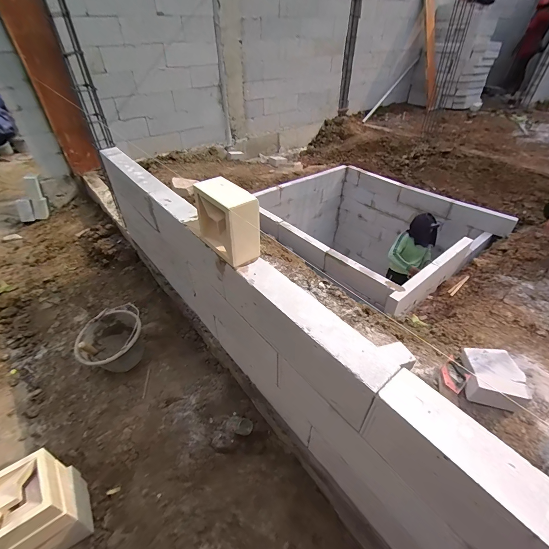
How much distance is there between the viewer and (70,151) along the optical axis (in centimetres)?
207.2

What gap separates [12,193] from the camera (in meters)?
2.093

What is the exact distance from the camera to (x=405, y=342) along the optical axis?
1.493 metres

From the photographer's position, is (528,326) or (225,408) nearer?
(225,408)

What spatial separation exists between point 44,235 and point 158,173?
955 mm

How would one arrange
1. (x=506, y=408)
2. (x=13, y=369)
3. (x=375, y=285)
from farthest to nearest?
(x=375, y=285) > (x=13, y=369) > (x=506, y=408)

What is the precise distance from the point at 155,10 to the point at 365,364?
96.04 inches

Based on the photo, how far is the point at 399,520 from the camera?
2.687ft

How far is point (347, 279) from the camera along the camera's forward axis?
216.6cm

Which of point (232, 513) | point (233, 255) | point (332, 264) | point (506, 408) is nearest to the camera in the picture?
point (233, 255)

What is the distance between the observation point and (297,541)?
94.8cm

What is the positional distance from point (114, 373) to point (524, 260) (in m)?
2.478

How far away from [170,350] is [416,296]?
1.664 m

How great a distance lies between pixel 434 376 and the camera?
1.304 meters

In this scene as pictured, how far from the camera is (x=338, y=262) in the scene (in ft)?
7.235

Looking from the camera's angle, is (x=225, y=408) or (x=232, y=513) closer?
(x=232, y=513)

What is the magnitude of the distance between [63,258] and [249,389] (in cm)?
152.0

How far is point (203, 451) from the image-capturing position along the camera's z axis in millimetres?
1158

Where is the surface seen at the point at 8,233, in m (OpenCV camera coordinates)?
(-1.761, -0.274, 1.957)

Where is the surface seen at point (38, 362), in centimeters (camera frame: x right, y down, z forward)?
(-115.1, 42.9, 144.2)

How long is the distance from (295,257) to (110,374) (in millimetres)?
1371

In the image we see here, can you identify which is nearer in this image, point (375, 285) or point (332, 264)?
point (375, 285)

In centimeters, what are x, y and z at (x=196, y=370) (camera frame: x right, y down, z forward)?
(-37.6, 45.9, 141.8)
